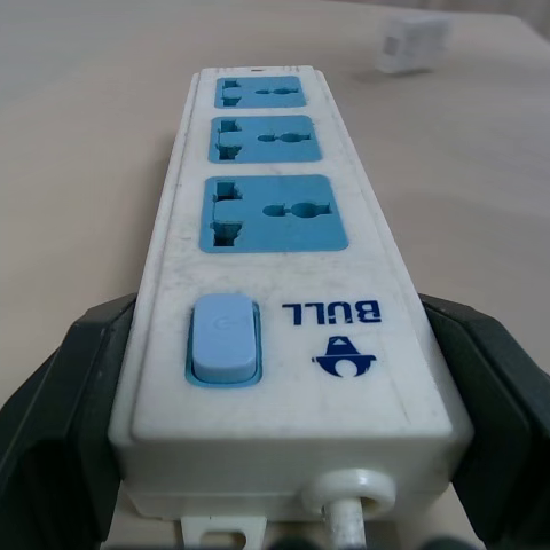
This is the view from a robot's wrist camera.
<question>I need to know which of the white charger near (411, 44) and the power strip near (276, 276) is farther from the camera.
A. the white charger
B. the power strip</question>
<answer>A.</answer>
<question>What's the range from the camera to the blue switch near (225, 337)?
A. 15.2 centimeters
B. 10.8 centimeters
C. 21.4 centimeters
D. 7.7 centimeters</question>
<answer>D.</answer>
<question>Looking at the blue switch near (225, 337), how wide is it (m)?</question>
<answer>0.012 meters.</answer>
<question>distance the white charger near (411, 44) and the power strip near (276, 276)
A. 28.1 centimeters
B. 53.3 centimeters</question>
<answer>A.</answer>
